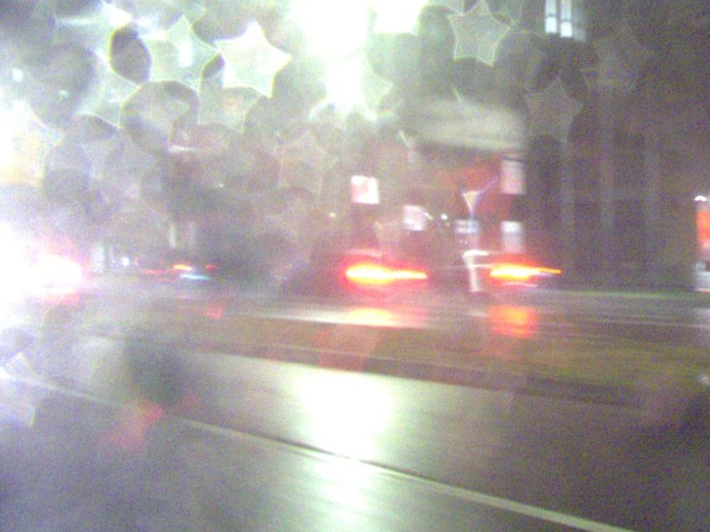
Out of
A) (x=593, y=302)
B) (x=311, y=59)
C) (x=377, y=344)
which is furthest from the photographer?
(x=311, y=59)

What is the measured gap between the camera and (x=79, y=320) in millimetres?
18183

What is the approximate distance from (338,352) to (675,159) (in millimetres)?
48138

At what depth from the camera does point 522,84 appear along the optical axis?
11.3 metres

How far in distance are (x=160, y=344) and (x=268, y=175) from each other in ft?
131

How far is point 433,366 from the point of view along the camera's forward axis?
32.1ft

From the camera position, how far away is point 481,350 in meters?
11.4

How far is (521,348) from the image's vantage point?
1119 centimetres

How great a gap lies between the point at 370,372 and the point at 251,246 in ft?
149

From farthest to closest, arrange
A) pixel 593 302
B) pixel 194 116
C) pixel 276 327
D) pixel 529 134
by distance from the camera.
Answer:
pixel 194 116
pixel 593 302
pixel 276 327
pixel 529 134

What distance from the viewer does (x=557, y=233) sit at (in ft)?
195

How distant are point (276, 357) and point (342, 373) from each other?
166cm

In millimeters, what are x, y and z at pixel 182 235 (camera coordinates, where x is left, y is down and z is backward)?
(10957, -2005, -62066)

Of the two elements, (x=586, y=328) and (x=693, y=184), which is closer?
(x=586, y=328)

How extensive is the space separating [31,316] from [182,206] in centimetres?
4212

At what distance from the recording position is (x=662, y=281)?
32.1m

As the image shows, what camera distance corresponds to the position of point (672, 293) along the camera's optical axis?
1110 inches

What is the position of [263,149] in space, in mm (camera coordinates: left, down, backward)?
(5127, -6644, -54112)

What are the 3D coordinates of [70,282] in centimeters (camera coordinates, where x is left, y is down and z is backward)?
(1183, 64, -4167)

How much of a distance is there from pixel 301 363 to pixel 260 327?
13.7ft

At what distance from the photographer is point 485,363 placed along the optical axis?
983 centimetres

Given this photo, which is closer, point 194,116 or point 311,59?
point 194,116

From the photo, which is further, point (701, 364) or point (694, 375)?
point (701, 364)
